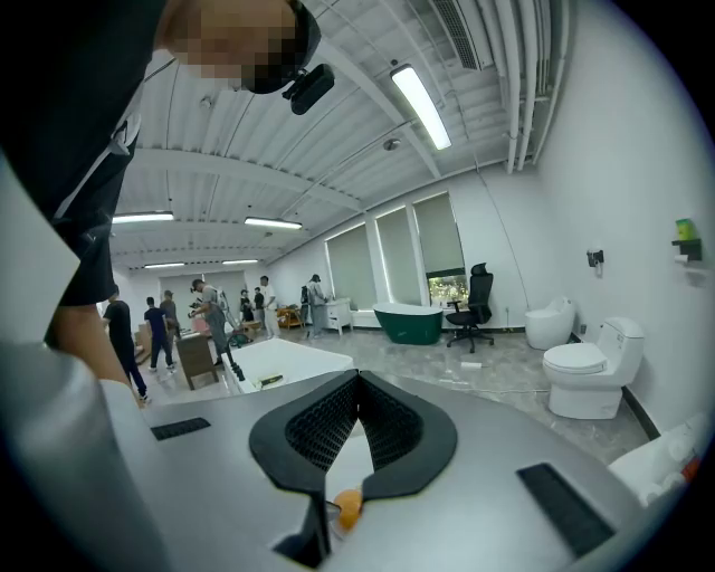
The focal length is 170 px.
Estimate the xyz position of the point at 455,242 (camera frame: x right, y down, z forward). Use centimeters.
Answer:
(166.1, -76.0, 262.8)

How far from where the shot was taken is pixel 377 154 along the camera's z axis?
199.0 cm

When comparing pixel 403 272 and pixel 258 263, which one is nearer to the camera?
pixel 403 272

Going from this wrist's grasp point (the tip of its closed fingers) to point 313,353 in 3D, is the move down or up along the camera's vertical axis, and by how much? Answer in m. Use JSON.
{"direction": "down", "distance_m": 0.555}

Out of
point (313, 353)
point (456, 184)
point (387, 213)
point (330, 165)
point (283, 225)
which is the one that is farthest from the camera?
point (387, 213)

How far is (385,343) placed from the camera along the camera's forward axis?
9.292 ft

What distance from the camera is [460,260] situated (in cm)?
261.4

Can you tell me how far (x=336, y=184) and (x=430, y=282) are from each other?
2432 mm

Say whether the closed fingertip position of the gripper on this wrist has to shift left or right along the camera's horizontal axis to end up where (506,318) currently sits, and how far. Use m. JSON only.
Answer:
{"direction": "right", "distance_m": 2.298}

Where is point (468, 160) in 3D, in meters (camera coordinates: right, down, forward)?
(1.709, -1.975, 1.980)

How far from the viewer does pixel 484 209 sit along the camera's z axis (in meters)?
2.176

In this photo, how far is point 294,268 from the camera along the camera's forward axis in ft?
18.054

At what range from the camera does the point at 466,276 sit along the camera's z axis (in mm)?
2513

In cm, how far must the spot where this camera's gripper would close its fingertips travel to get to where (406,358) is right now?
234.7

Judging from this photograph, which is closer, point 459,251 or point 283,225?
point 459,251

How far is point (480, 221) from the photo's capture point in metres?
2.241

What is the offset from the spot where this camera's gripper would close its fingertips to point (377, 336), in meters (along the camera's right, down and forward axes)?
(0.369, 0.932, 3.144)

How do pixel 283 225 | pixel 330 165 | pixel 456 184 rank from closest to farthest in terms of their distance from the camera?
pixel 330 165, pixel 456 184, pixel 283 225

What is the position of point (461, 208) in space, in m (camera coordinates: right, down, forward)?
(1.715, -1.311, 2.403)

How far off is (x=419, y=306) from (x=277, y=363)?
7.870 ft

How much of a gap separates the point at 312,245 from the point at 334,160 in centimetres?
308.3

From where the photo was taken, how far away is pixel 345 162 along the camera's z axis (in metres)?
1.788

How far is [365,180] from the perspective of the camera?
261.1 cm

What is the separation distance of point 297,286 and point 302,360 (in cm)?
424.8

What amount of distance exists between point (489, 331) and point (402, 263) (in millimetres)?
1995

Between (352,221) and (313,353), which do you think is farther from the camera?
(352,221)

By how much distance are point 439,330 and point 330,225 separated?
3323 millimetres
